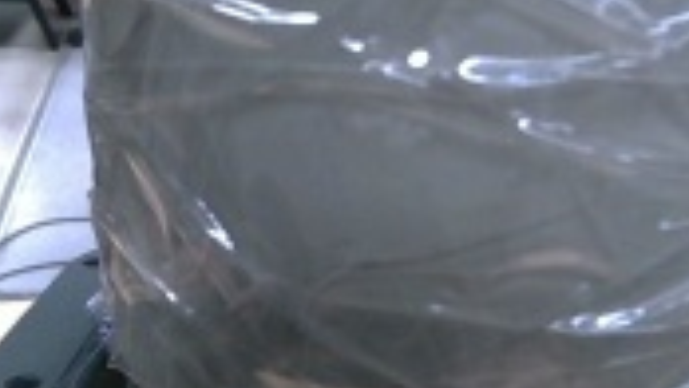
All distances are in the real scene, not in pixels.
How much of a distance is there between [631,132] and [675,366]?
0.02 meters

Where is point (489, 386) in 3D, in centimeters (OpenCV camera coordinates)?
(1.0, 1.4, 6.0)

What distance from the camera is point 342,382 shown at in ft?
0.20

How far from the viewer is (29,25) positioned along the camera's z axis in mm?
3360

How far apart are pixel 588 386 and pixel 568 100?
20 millimetres

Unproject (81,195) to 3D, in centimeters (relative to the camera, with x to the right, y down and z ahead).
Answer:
(-60.8, 0.6, 199.8)

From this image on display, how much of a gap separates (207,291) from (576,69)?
1.19 inches

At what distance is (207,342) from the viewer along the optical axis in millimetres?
64

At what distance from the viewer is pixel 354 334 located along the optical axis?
6.0 cm

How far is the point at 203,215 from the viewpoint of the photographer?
0.203 feet

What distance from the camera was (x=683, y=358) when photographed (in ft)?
0.20

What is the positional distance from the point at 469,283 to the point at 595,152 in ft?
0.04

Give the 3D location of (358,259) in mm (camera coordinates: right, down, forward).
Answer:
(1, 4, 58)

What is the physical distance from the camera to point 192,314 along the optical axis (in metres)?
0.06

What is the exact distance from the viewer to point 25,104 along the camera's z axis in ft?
8.28

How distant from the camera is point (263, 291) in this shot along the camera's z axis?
61 millimetres
